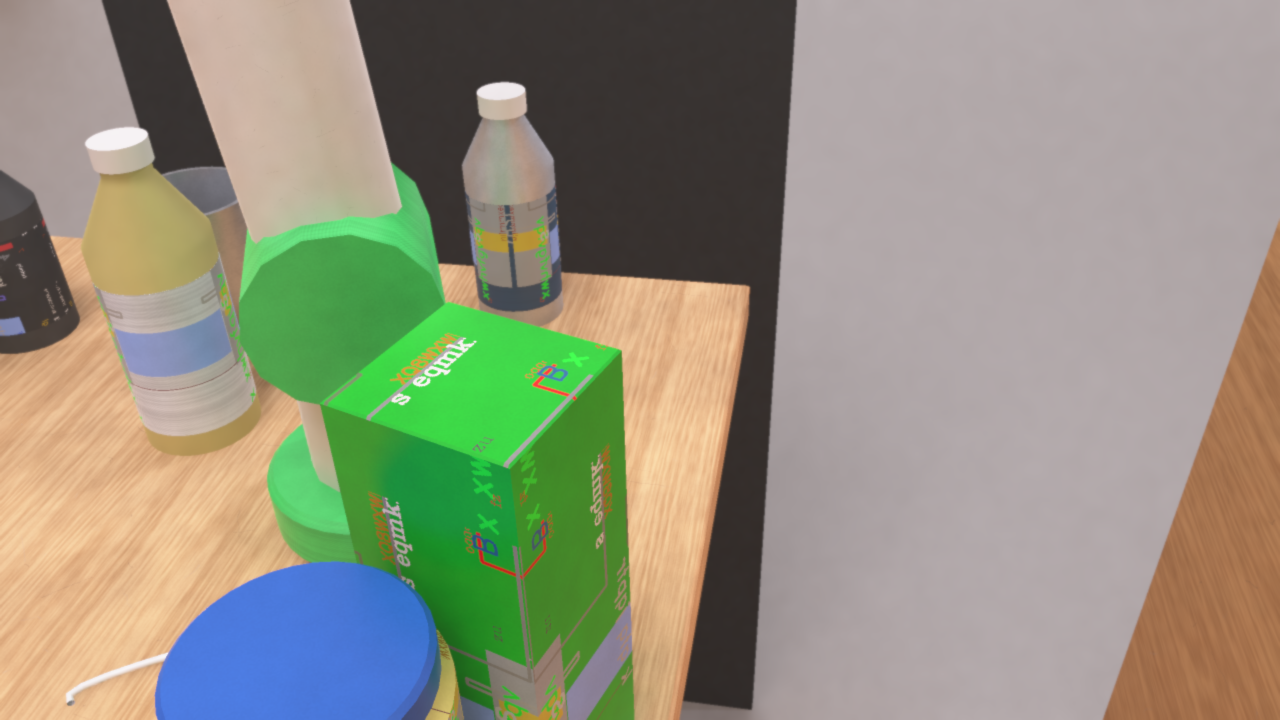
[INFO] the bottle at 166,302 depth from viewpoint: 22.7 inches
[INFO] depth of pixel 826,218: 108.9 inches
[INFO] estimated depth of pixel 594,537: 14.5 inches
